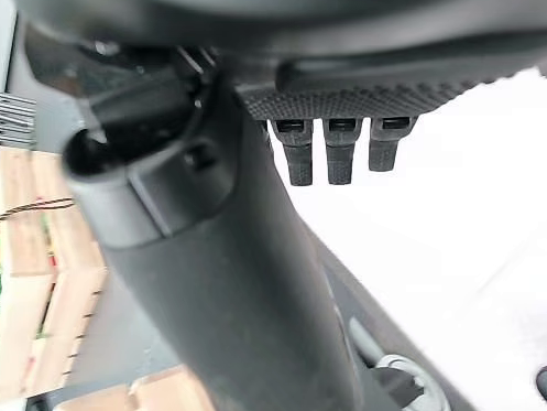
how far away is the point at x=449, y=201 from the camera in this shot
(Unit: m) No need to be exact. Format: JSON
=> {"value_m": 0.57}
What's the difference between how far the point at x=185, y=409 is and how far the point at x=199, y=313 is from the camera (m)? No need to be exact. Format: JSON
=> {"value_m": 0.31}
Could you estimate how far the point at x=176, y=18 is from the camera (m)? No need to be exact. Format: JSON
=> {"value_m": 0.05}
